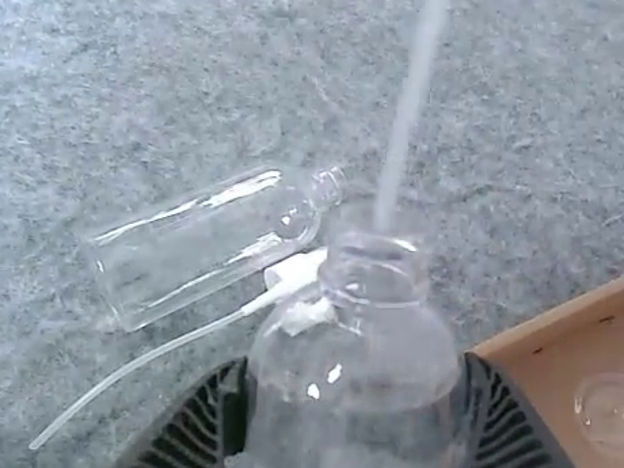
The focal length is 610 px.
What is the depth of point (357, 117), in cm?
32.7
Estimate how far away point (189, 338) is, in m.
0.26
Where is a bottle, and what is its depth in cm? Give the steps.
Position in the image: (158, 259)
Opposite edges: (99, 286), (344, 185)
Apparent span = sqrt((344 - 99)^2 + (286 - 185)^2) = 265 px
Real span ≈ 12.0 cm
Depth = focal length * real span / apparent span = 610 * 12.0 / 265 = 27.6 cm
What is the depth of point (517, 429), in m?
0.11
